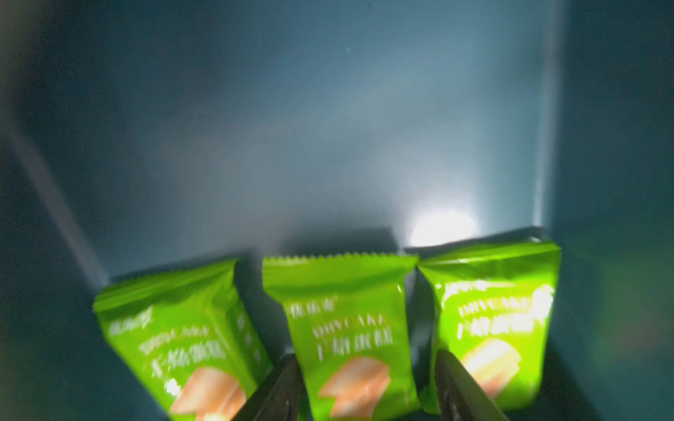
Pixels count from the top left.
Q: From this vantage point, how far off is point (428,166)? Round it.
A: approximately 0.08m
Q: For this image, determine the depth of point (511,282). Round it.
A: approximately 0.08m
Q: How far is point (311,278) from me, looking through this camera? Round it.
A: approximately 0.08m
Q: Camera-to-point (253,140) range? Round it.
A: approximately 0.08m
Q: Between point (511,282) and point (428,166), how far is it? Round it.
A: approximately 0.05m
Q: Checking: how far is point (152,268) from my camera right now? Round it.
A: approximately 0.09m
